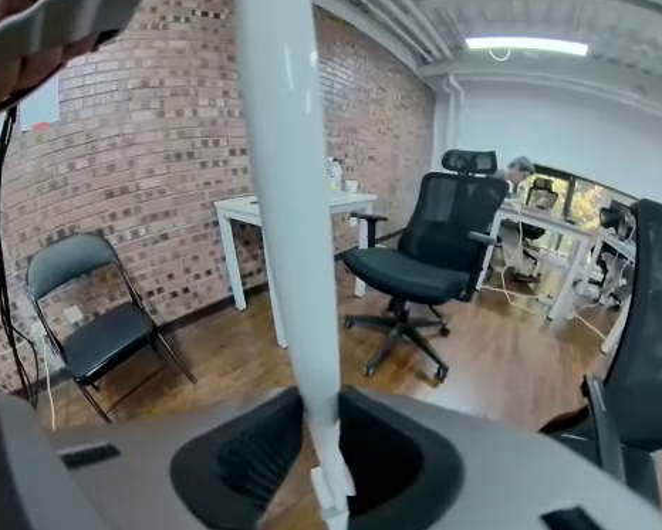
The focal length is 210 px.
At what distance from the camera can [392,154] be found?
2460 mm

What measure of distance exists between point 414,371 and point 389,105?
2.677 m

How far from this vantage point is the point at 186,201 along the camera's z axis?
107.4 cm

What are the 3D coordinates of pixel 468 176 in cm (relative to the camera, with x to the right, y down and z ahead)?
(79.3, -51.5, 109.4)

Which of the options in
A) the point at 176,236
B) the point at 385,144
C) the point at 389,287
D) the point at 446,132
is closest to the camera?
the point at 389,287

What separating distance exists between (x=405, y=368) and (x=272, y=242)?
116.2 cm

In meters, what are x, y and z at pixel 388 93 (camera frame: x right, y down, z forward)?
(0.672, -1.970, 2.078)

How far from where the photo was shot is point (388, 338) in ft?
3.399

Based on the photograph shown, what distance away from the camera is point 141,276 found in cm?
97.6

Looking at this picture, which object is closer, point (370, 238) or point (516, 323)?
point (370, 238)

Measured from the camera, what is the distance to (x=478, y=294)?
1665mm

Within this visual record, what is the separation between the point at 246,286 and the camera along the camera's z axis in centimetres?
154.9

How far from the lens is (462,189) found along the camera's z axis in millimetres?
1095

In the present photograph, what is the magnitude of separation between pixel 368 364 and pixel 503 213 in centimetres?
156.2

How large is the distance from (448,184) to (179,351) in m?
1.889

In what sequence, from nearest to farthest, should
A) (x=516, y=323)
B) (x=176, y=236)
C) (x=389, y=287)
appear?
(x=389, y=287), (x=176, y=236), (x=516, y=323)

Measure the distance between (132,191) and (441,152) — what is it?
13.093 ft

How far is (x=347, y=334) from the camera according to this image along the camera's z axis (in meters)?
1.257

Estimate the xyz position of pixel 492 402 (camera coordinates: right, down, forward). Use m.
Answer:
(0.785, 0.644, 0.779)

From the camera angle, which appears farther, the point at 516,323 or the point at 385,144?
the point at 385,144

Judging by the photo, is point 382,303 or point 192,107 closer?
point 192,107

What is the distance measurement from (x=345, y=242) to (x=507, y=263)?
169.0 centimetres

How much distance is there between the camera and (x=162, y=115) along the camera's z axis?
823 mm
